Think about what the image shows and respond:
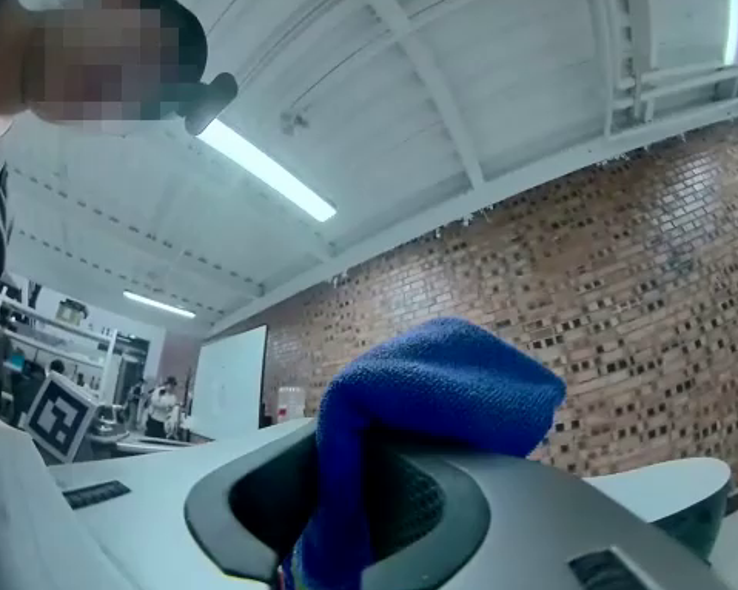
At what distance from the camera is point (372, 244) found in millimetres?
2645

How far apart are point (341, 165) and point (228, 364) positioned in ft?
7.121

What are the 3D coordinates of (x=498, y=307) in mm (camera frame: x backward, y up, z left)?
(-1638, -88, -960)

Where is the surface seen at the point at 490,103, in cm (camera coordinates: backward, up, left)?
(-158.8, 162.1, -108.5)

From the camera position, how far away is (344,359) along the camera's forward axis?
224.2 cm

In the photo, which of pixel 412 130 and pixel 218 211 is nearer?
pixel 412 130

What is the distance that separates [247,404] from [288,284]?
2.069m

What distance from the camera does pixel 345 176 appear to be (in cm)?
216.8

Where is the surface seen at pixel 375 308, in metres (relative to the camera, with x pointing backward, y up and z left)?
(-2.266, -0.135, -0.061)

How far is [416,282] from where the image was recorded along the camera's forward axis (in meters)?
2.115

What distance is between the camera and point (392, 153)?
6.559 feet

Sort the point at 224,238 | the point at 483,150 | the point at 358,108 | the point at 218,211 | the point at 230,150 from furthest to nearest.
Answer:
the point at 224,238 > the point at 218,211 > the point at 483,150 > the point at 358,108 > the point at 230,150

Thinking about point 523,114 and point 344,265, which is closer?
point 523,114

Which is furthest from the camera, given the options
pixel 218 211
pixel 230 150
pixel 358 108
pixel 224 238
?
pixel 224 238

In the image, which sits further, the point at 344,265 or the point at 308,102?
the point at 344,265

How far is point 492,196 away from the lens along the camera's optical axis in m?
1.992

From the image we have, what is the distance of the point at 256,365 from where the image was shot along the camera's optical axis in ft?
5.448

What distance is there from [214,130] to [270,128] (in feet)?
1.955

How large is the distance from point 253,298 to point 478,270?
357.4 cm

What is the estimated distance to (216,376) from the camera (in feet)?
6.299

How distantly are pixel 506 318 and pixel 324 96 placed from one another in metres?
2.151

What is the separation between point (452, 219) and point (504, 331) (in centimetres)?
115.8

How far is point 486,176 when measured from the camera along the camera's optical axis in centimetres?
226.2
